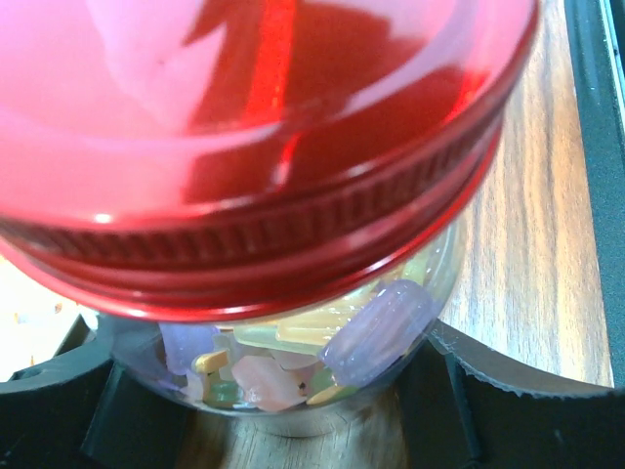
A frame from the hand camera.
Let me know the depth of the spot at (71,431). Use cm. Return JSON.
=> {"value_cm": 6.5}
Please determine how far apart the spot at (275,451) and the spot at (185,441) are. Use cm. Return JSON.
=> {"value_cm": 3.3}
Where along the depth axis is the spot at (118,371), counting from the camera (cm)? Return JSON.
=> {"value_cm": 8.1}
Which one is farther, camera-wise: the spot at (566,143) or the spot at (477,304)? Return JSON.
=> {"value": "spot at (566,143)"}
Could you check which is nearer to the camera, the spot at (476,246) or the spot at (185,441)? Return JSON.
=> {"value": "spot at (185,441)"}
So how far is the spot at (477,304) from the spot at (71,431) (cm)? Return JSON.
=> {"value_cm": 14.0}
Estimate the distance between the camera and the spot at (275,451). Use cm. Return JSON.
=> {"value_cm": 13.0}
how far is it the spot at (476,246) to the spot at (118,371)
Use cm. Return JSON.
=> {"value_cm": 14.5}
